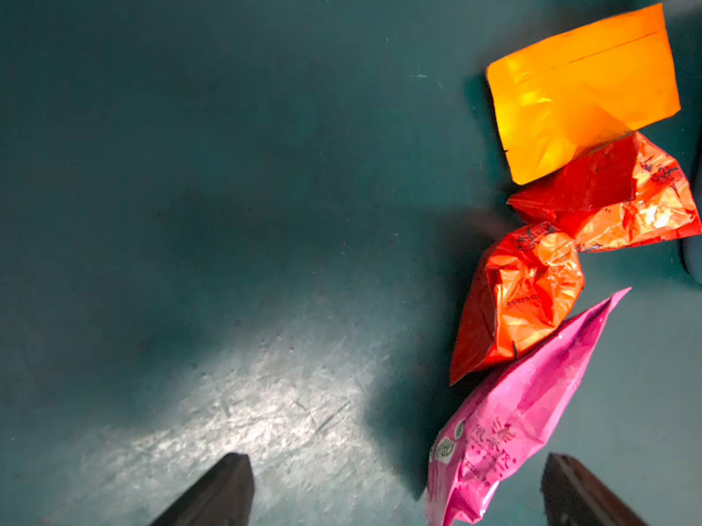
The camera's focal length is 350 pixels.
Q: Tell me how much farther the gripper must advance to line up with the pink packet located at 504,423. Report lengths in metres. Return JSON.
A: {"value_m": 0.047}
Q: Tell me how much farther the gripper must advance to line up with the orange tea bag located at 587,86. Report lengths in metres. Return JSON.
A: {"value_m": 0.131}
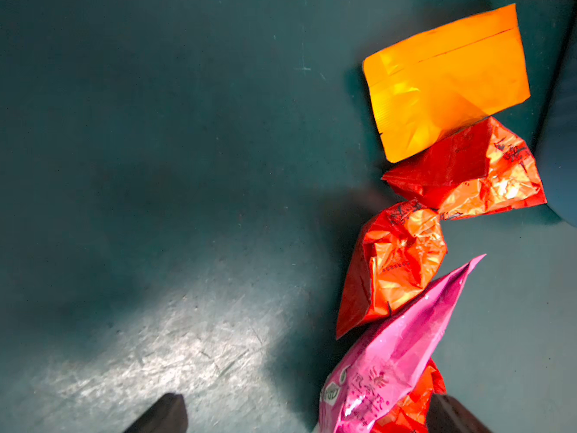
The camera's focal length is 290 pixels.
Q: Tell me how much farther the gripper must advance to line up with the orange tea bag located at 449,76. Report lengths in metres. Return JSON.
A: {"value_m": 0.128}
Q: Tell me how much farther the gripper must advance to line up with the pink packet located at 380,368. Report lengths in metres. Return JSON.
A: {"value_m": 0.047}
